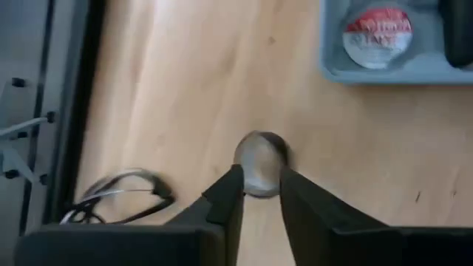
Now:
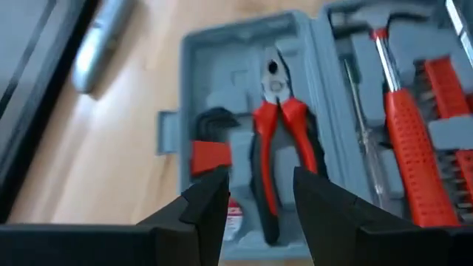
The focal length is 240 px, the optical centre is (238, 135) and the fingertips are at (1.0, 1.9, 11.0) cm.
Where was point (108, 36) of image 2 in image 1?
out of view
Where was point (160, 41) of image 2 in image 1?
out of view
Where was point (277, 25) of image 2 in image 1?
out of view
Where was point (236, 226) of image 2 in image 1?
[400, 47]
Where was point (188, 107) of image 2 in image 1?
out of view
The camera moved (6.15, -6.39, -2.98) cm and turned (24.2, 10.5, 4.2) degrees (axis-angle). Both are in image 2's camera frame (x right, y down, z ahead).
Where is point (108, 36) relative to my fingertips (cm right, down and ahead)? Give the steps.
In image 1: out of view, so can't triangulate
Depth ≈ 26.9 cm
Right of the camera ≈ -14.8 cm
Down from the camera ≈ -11.2 cm
From the fingertips = (right, down, depth) - fingertips = (-14.8, -11.2, 26.9) - (1.0, 1.9, 11.0) = (-15.8, -13.1, 15.9) cm
Between the fingers? no
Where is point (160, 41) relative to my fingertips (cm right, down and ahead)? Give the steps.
In image 1: out of view, so can't triangulate
Depth ≈ 27.0 cm
Right of the camera = (x - centre x) × depth / focal length = (160 - 238) × 27.0 / 240 = -8.8 cm
Down from the camera = (y - centre y) × depth / focal length = (41 - 135) × 27.0 / 240 = -10.6 cm
From the fingertips = (right, down, depth) - fingertips = (-8.8, -10.6, 27.0) - (1.0, 1.9, 11.0) = (-9.8, -12.5, 16.0) cm
Between the fingers? no
